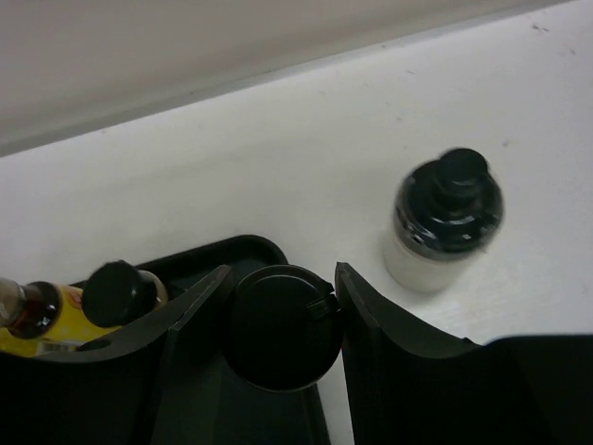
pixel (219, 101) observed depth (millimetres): 403
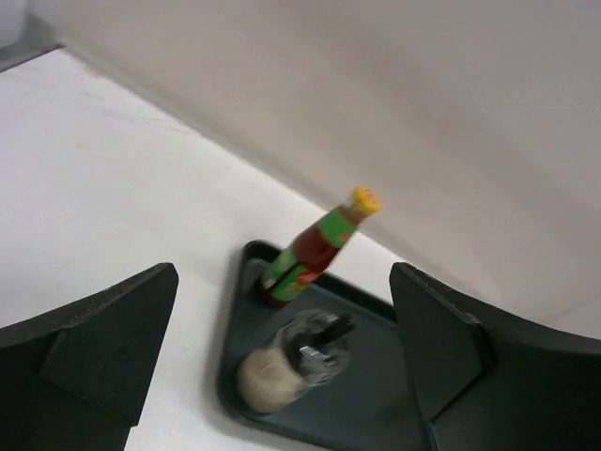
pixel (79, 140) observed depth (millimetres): 460
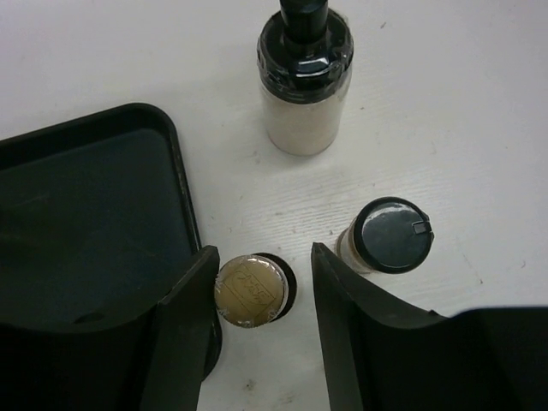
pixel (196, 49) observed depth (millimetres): 329
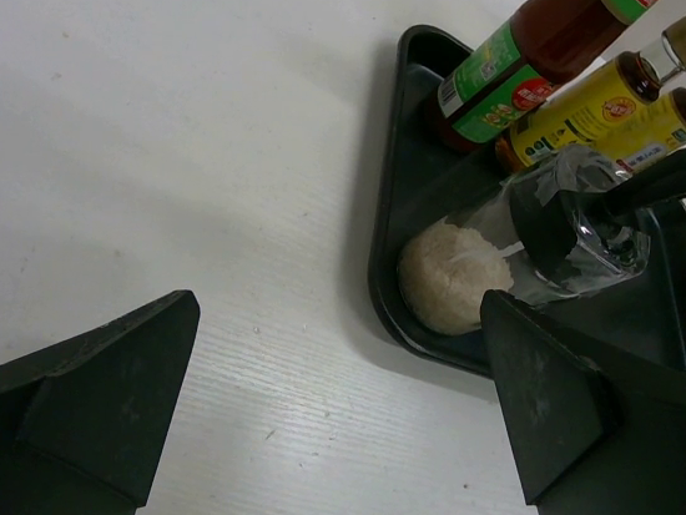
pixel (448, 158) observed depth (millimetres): 337
